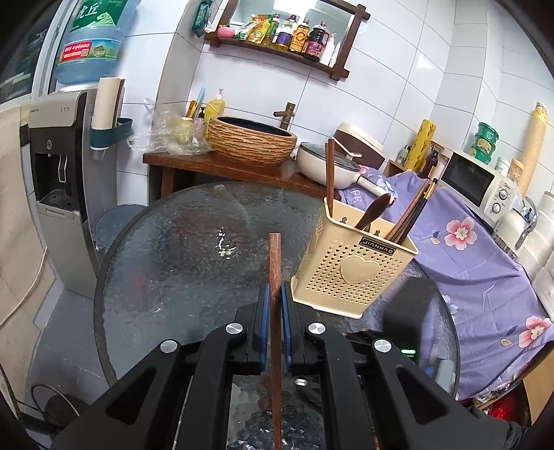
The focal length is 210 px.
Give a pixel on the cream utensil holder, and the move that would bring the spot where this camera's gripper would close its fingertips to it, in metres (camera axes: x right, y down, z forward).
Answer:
(349, 273), offset (0.100, 0.021, 0.142)

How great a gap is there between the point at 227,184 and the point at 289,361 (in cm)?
59.6

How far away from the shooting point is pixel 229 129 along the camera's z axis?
68.4 cm

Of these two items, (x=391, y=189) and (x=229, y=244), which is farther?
(x=391, y=189)

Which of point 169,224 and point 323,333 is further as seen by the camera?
point 169,224

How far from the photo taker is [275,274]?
0.422ft

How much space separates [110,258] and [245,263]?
0.238 metres

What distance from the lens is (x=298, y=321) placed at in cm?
8.9

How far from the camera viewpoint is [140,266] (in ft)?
0.923

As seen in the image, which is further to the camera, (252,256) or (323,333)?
(252,256)

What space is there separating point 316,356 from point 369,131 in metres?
1.359

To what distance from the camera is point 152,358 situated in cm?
5.7

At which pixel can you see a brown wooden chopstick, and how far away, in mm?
(275, 263), 133 mm

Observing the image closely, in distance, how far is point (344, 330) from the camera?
0.299 m

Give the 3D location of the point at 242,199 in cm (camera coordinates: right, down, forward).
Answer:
(-9.1, -8.9, 56.0)

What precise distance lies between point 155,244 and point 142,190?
2.024 feet

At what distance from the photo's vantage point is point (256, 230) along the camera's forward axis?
0.461 m

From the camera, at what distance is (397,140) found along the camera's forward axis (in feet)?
3.770

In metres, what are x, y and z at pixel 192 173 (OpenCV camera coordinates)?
(-0.352, -0.249, 0.816)
